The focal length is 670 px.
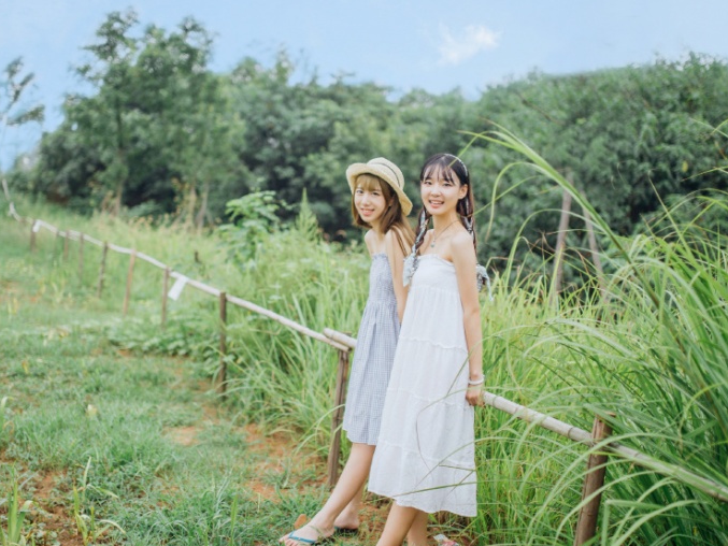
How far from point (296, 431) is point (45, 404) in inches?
62.7

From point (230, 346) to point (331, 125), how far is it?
22487mm

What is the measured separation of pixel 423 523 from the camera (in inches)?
98.6

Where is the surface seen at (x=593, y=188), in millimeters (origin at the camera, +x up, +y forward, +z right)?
(1312, 10542, 3542)

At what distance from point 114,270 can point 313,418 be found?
24.8 feet

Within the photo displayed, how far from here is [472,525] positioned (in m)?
2.73

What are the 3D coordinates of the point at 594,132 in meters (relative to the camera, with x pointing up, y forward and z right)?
(2.26, 10.94, 3.70)

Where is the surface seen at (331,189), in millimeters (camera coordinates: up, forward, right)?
(3184, 25599, -1240)

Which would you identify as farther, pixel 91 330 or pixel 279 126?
pixel 279 126

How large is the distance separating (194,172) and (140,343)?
18283 millimetres

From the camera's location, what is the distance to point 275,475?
11.4 ft

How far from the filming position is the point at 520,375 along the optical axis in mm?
2979

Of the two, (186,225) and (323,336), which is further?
(186,225)

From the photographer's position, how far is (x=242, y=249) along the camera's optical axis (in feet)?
18.9

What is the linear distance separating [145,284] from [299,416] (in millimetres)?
6296

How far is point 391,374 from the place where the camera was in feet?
8.04

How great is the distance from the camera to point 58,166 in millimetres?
28592

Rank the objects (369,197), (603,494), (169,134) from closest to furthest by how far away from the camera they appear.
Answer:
(603,494), (369,197), (169,134)

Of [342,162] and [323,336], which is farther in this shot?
[342,162]

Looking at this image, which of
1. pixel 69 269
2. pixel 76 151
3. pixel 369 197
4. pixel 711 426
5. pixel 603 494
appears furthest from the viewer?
pixel 76 151

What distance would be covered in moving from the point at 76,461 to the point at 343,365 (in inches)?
55.2

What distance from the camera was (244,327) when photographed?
479cm

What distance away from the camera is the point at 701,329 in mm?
1531
